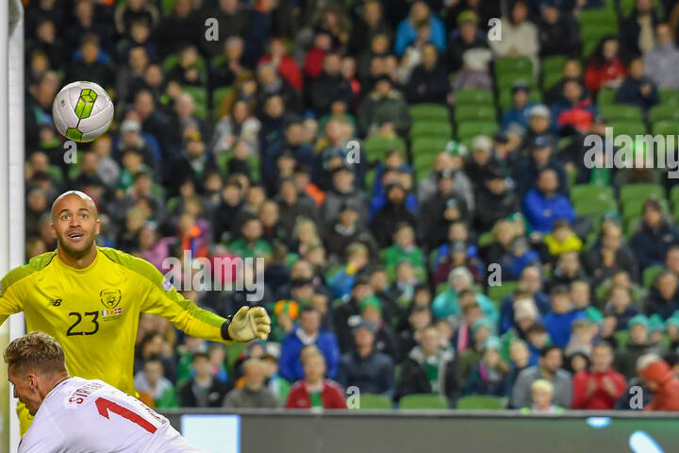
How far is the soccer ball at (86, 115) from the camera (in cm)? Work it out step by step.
Opposite edges: (52, 111), (114, 111)
Real span ≈ 29.8 cm
Apparent span = 114 - 52 = 62 px
Focal length ≈ 1420 px
Depth = focal length × real span / apparent span = 1420 × 29.8 / 62 = 682.5 cm
